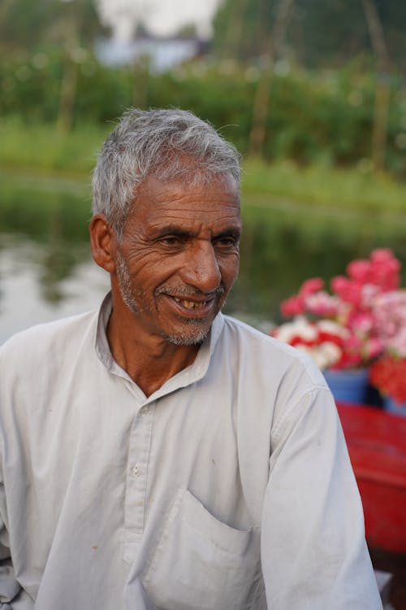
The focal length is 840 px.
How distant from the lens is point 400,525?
8.33ft

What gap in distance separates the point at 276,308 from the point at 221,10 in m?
43.7

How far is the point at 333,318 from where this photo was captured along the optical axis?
3648 mm

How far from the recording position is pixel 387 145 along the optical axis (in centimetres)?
1477

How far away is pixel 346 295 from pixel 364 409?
75 cm

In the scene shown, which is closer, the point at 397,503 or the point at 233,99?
the point at 397,503

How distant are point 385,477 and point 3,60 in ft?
46.9

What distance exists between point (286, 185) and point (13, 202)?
4767 millimetres

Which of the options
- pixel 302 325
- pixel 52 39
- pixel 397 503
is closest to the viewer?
pixel 397 503

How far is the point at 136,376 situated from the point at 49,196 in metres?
8.91

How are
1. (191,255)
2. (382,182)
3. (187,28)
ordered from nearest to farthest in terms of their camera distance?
(191,255), (382,182), (187,28)

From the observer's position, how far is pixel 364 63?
19953mm

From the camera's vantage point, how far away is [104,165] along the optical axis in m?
1.55

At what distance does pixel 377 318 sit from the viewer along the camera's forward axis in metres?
3.42

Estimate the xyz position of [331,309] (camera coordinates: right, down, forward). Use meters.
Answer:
(0.55, 0.02, 3.61)

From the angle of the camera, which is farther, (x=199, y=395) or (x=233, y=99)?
(x=233, y=99)

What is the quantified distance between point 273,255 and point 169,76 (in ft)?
24.7

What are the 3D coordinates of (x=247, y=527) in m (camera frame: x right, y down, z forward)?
(0.08, 0.40, 1.51)

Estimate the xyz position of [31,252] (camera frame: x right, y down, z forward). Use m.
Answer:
(-1.39, -0.42, 6.80)

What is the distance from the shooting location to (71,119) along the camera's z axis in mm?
14305

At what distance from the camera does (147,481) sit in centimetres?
148

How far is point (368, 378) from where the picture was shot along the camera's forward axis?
3.32 meters

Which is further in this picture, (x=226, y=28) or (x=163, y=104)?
(x=226, y=28)
